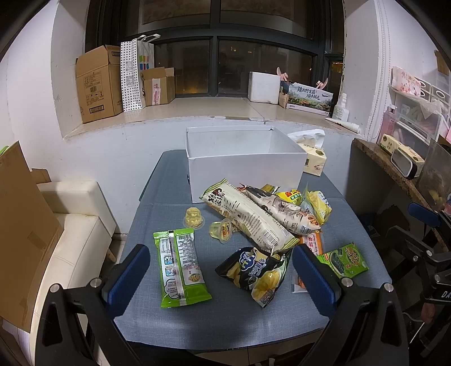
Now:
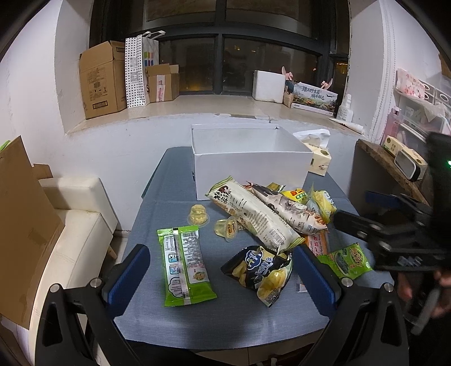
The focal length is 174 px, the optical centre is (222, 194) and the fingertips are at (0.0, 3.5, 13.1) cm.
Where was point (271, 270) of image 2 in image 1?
[264, 271]
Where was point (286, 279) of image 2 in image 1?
[280, 280]
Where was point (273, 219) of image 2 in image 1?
[266, 221]
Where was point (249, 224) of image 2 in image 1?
[243, 225]
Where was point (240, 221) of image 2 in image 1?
[234, 223]
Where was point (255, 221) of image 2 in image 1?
[249, 223]
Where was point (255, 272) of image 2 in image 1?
[248, 273]
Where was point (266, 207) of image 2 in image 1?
[259, 208]
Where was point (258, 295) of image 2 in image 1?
[252, 296]
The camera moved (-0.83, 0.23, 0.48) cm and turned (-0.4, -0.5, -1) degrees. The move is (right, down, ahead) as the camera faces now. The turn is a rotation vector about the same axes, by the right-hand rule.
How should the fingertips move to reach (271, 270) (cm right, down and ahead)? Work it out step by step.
Match in image 1: (264, 271)
Lens distortion: too large to triangulate
Estimated depth ≈ 22.6 cm
Right of the camera ≈ 7.1 cm
Down from the camera ≈ 10.8 cm
Offset = (right, down, depth) - fingertips = (7.1, 10.8, 22.6) - (0.0, 3.5, 13.1) = (7.1, 7.3, 9.5) cm
Between the fingers? no
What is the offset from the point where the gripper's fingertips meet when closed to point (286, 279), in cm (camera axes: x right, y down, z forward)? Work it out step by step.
Match in image 1: (280, 280)
Lens distortion: too large to triangulate
Estimated depth ≈ 22.9 cm
Right of the camera ≈ 9.9 cm
Down from the camera ≈ 13.0 cm
Offset = (right, down, depth) - fingertips = (9.9, 13.0, 22.9) - (0.0, 3.5, 13.1) = (9.9, 9.5, 9.8) cm
Between the fingers? no
